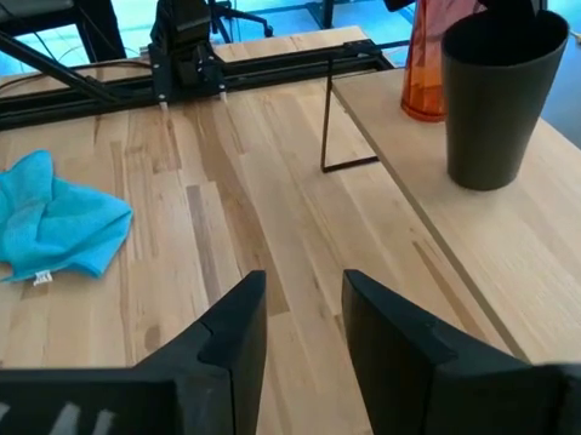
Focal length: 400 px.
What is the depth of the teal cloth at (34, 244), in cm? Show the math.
True size ≈ 13.9 cm
Edge pixels: (11, 280), (74, 184)
Apparent size = √((74 − 11)² + (280 − 184)²) = 115 px
Depth = focal length × true size ÷ apparent size = 400 × 13.9 ÷ 115 = 48.3 cm
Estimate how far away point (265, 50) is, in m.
0.83
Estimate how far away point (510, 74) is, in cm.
26.8
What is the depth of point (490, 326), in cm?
43.6
